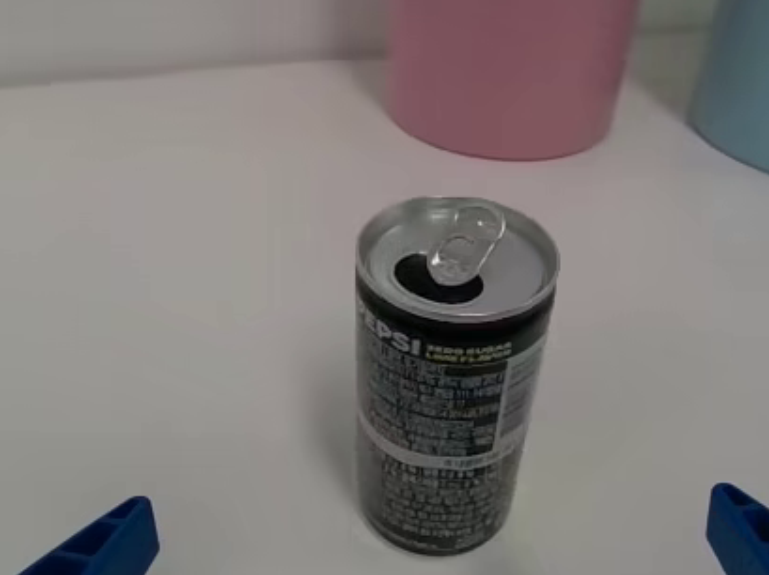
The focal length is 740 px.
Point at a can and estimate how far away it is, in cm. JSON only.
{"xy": [452, 324], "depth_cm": 17.3}
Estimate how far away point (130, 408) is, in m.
0.276
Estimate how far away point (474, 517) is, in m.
0.225
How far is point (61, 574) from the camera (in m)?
0.130
